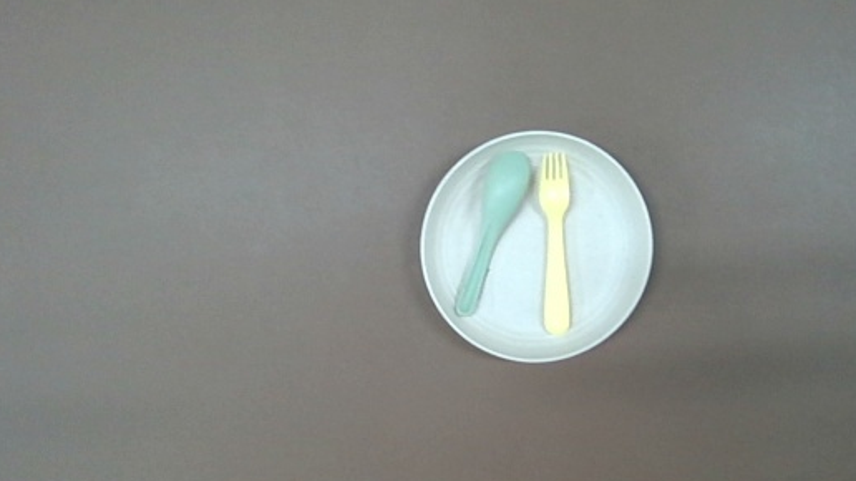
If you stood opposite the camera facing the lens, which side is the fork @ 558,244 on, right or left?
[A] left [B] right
A
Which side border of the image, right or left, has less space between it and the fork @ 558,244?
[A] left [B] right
B
